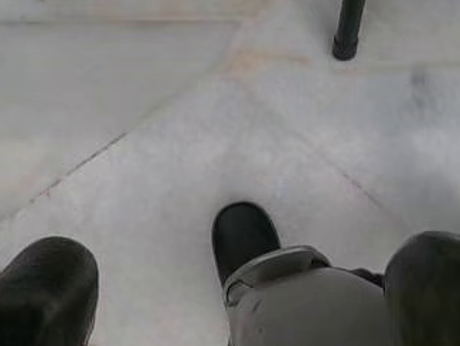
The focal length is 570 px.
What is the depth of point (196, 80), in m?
0.577
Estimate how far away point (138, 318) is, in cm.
61.1
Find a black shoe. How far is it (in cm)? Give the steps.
Pixel: (244, 236)
Edges: (214, 251), (269, 216)
Size in pixels = sqrt((269 - 214)**2 + (251 - 216)**2) = 65 px
Actual size ~ 6.7 cm
Depth = focal length * actual size / size in pixels = 570 * 6.7 / 65 = 58.8 cm
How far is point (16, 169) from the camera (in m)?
0.596
